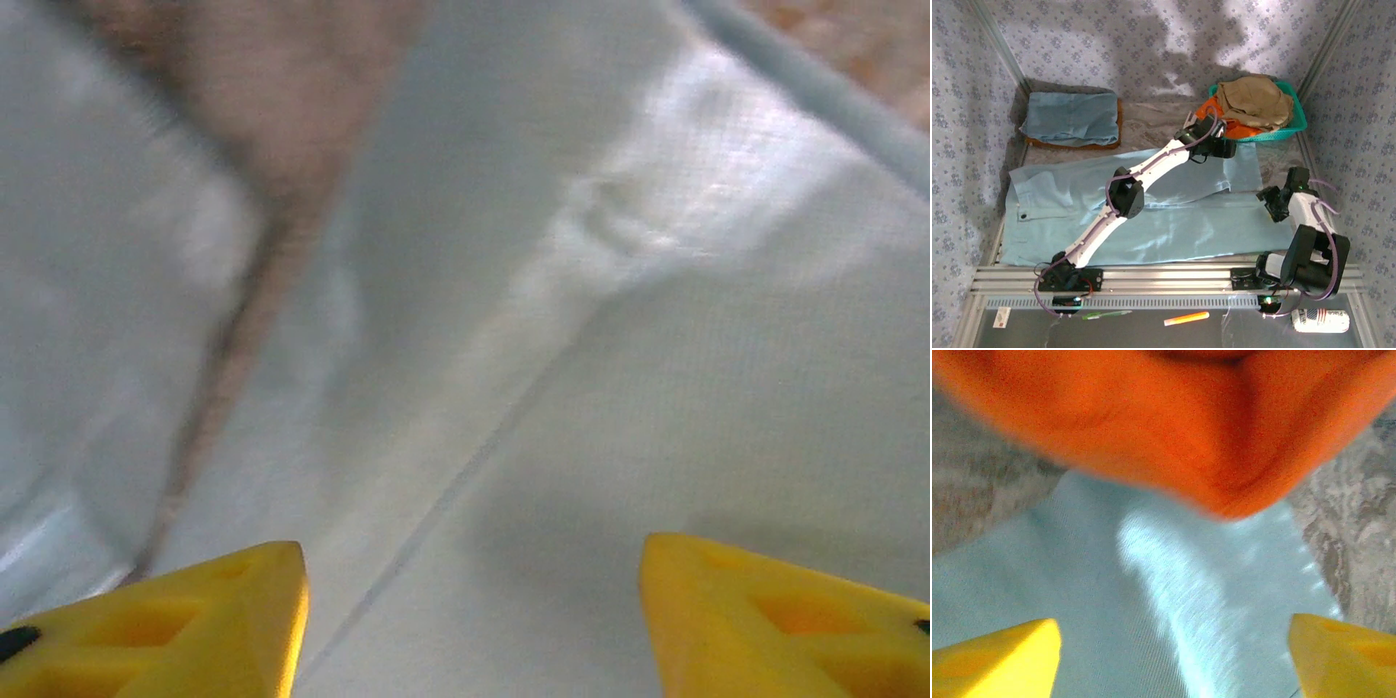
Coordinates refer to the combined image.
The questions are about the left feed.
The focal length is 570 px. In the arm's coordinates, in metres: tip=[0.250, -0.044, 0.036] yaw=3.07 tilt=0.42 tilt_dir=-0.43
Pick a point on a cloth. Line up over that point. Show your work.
Cloth: pixel (625, 438)
Spot straight below the gripper: (518, 491)
Gap right in the image ≈ 0.020 m
Gap up in the image ≈ 0.014 m
Image right, in the arm's axes = (cos(yaw), sin(yaw)) = (cos(3.07), sin(3.07)) = (-0.997, 0.072)
Image up, in the arm's axes = (-sin(yaw), cos(yaw)) = (-0.072, -0.997)
Move = gap right · image right + gap up · image up = 0.020 · (-0.997, 0.072) + 0.014 · (-0.072, -0.997) = (-0.021, -0.013) m
Target = tip + move = (0.250, -0.044) + (-0.021, -0.013) = (0.229, -0.057) m
Distance to move = √((-0.021)² + (-0.013)²) = 0.025 m
Lined up already (within 0.02 m)? 0.025 ≥ 0.02, so no
